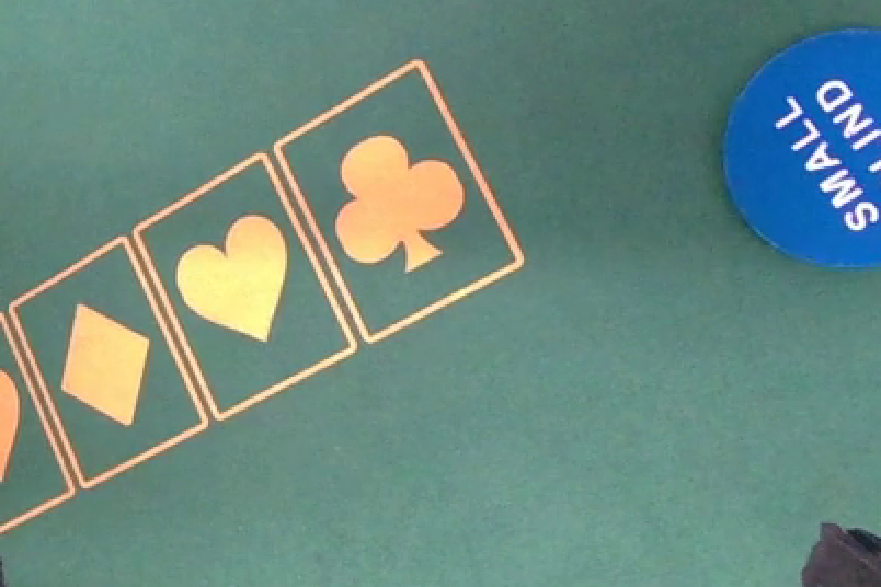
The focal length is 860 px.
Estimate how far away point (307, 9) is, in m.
0.213
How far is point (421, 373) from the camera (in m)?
0.204
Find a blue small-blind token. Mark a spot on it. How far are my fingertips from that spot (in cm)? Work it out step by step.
Where the fingertips would meet: at (404, 579), depth ≈ 9.5 cm
Blue small-blind token: at (855, 134), depth ≈ 17.3 cm
Ahead = object depth - fingertip depth = 17.3 - 9.5 = 7.8 cm
Right of the fingertips ≈ 9.3 cm
Down from the fingertips ≈ -6.2 cm
Straight-line distance = √(ahead² + right² + down²) = √(7.8² + 9.3² + (-6.2)²) = 13.6 cm
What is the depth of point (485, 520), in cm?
19.9
